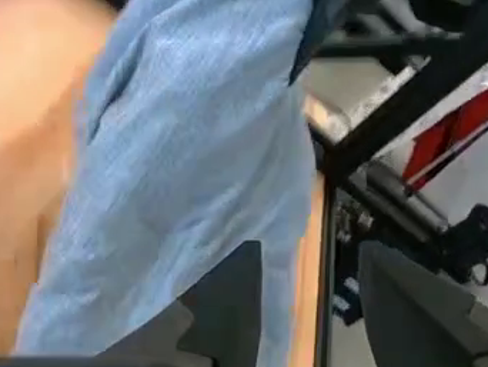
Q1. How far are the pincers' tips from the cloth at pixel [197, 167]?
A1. Roughly 128 millimetres.

